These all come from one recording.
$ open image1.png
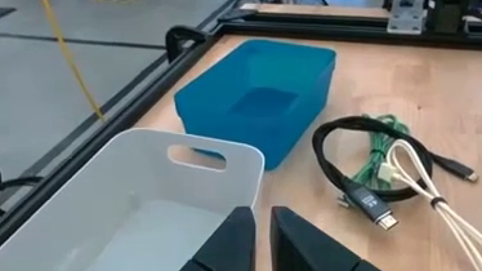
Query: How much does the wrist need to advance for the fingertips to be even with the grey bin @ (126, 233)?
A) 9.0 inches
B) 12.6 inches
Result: A
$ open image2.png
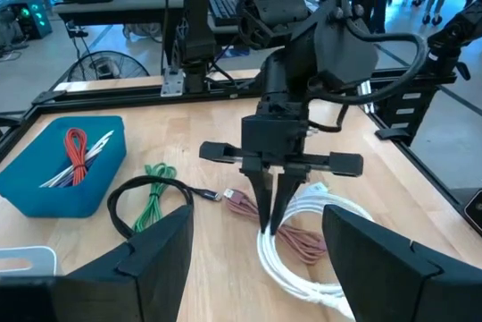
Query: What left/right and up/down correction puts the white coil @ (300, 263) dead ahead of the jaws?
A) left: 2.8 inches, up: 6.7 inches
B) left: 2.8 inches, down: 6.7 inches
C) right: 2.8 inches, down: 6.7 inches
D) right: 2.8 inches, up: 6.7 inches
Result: C
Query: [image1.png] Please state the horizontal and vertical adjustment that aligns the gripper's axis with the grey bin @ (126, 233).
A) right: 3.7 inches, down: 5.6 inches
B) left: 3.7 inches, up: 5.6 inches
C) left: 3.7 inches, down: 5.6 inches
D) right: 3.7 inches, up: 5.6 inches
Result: C
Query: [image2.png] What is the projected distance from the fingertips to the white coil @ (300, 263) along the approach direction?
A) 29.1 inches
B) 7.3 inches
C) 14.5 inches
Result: B
